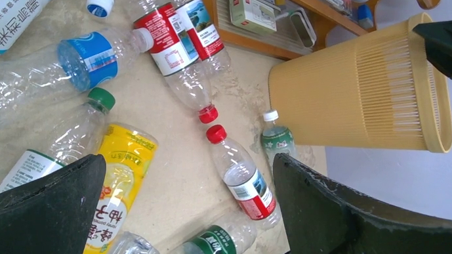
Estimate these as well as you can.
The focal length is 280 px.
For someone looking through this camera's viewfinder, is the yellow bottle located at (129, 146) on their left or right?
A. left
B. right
A. left
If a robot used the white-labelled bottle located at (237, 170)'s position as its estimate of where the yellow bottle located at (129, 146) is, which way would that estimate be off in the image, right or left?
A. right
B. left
A. right
